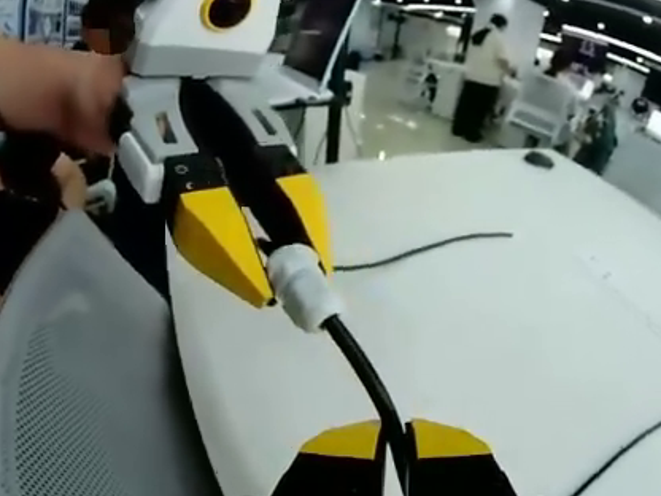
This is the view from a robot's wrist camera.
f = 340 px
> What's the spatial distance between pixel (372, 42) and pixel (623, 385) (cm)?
608.2 cm
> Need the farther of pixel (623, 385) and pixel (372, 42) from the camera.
pixel (372, 42)
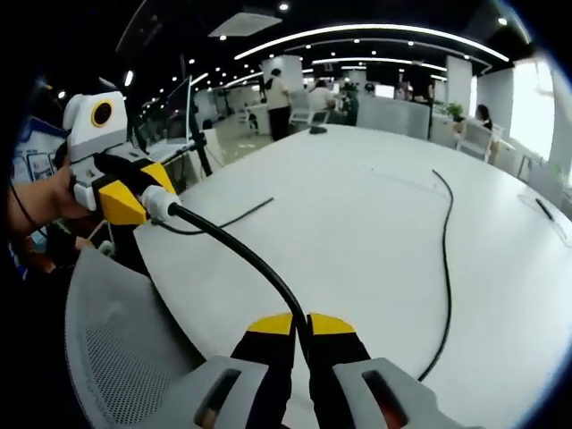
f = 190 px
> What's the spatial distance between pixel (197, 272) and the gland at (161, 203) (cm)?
24.7 cm
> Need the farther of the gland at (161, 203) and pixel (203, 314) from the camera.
pixel (203, 314)
